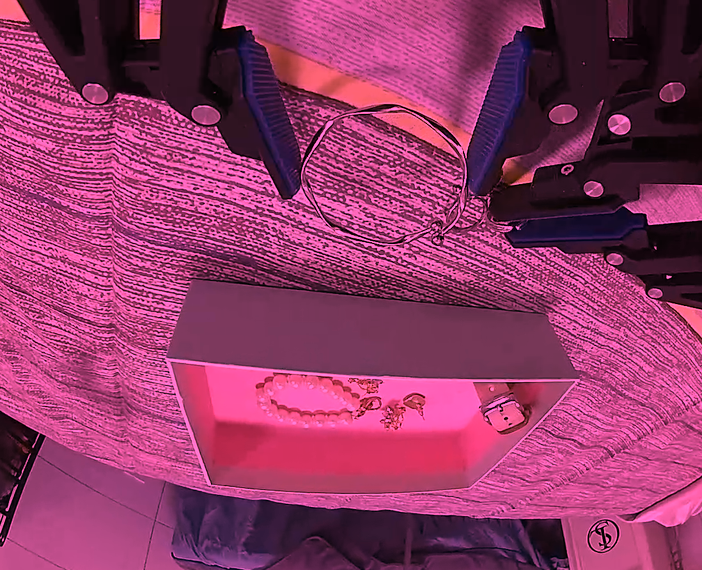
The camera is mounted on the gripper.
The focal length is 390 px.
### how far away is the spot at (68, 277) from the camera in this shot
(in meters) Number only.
0.174

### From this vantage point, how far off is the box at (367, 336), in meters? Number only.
0.173

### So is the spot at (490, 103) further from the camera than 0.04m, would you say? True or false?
True.

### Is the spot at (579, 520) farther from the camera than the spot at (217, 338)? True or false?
True.

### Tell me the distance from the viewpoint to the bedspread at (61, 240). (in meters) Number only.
0.159

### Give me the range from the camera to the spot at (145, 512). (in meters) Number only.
1.002

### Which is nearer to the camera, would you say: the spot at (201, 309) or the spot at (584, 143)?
spot at (584, 143)

